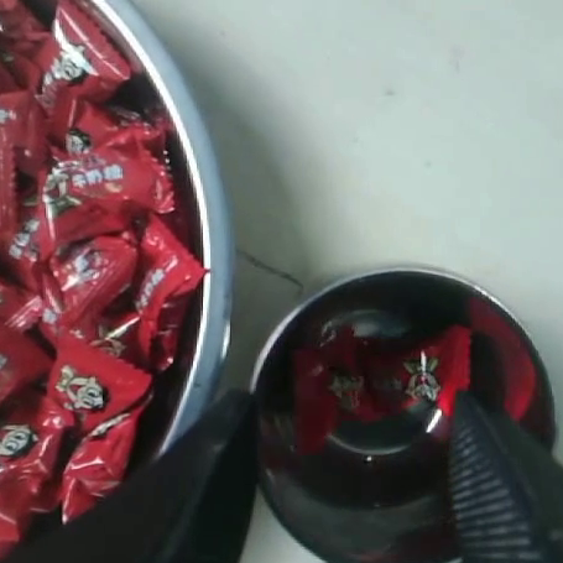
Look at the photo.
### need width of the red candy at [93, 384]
1.0 inches

